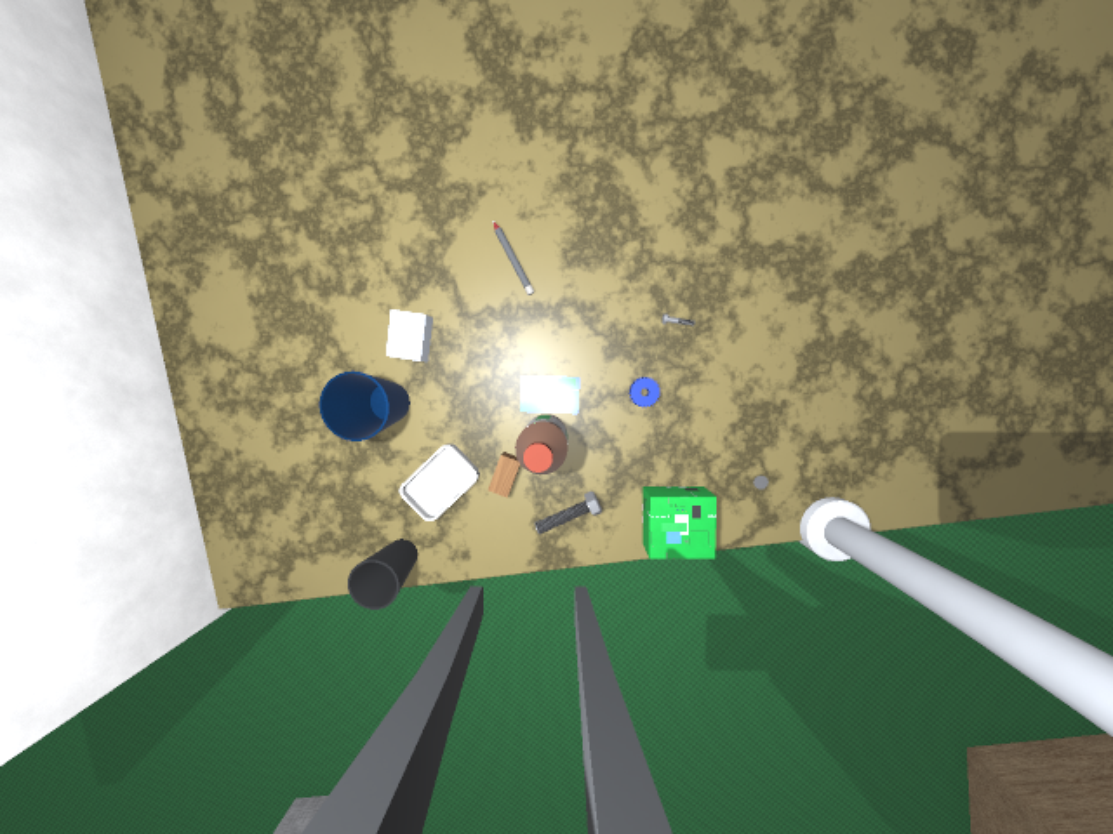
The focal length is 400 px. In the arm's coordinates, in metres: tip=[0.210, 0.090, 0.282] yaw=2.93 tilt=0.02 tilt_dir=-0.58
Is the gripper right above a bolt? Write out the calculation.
Bolt: pixel (571, 513)
Where the gripper would land: (554, 450)
Gap right in the image ≈ 0.021 m
Gap up in the image ≈ -0.115 m
Image right, in the arm's axes = (cos(yaw), sin(yaw)) = (cos(2.93), sin(2.93)) = (-0.978, 0.210)
Image up, in the arm's axes = (-sin(yaw), cos(yaw)) = (-0.210, -0.978)
Move = gap right * image right + gap up * image up = 0.021 * (-0.978, 0.210) + (-0.115) * (-0.210, -0.978) = (0.004, 0.117) m
New position = tip + move = (0.210, 0.090) + (0.004, 0.117) = (0.214, 0.207) m
Length of the move = sqrt(0.004^2 + 0.117^2) = 0.117 m
Lined up (within 0.02 m)? 0.117 >= 0.02, so no
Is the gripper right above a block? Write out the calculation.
Block: pixel (505, 475)
Where the gripper would land: (554, 450)
Gap right in the image ≈ -0.074 m
Gap up in the image ≈ -0.059 m
Image right, in the arm's axes = (cos(yaw), sin(yaw)) = (cos(2.93), sin(2.93)) = (-0.978, 0.210)
Image up, in the arm's axes = (-sin(yaw), cos(yaw)) = (-0.210, -0.978)
Move = gap right * image right + gap up * image up = -0.074 * (-0.978, 0.210) + (-0.059) * (-0.210, -0.978) = (0.085, 0.042) m
New position = tip + move = (0.210, 0.090) + (0.085, 0.042) = (0.295, 0.132) m
Length of the move = sqrt(0.085^2 + 0.042^2) = 0.095 m
Lined up (within 0.02 m)? 0.095 >= 0.02, so no
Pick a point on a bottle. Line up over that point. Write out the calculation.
Bottle: pixel (539, 452)
Where the gripper would land: (554, 450)
Gap right in the image ≈ -0.015 m
Gap up in the image ≈ 0.002 m
Image right, in the arm's axes = (cos(yaw), sin(yaw)) = (cos(2.93), sin(2.93)) = (-0.978, 0.210)
Image up, in the arm's axes = (-sin(yaw), cos(yaw)) = (-0.210, -0.978)
Move = gap right * image right + gap up * image up = -0.015 * (-0.978, 0.210) + 0.002 * (-0.210, -0.978) = (0.014, -0.005) m
New position = tip + move = (0.210, 0.090) + (0.014, -0.005) = (0.224, 0.085) m
Length of the move = sqrt(0.014^2 + (-0.005)^2) = 0.015 m
Already lined up (within 0.02 m)? 0.015 < 0.02, so yes
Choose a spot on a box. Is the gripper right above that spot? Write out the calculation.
Box: pixel (679, 523)
Where the gripper would land: (554, 450)
Gap right in the image ≈ 0.165 m
Gap up in the image ≈ -0.117 m
Image right, in the arm's axes = (cos(yaw), sin(yaw)) = (cos(2.93), sin(2.93)) = (-0.978, 0.210)
Image up, in the arm's axes = (-sin(yaw), cos(yaw)) = (-0.210, -0.978)
Move = gap right * image right + gap up * image up = 0.165 * (-0.978, 0.210) + (-0.117) * (-0.210, -0.978) = (-0.137, 0.149) m
New position = tip + move = (0.210, 0.090) + (-0.137, 0.149) = (0.073, 0.239) m
Length of the move = sqrt((-0.137)^2 + 0.149^2) = 0.202 m
Lined up (within 0.02 m)? 0.202 >= 0.02, so no
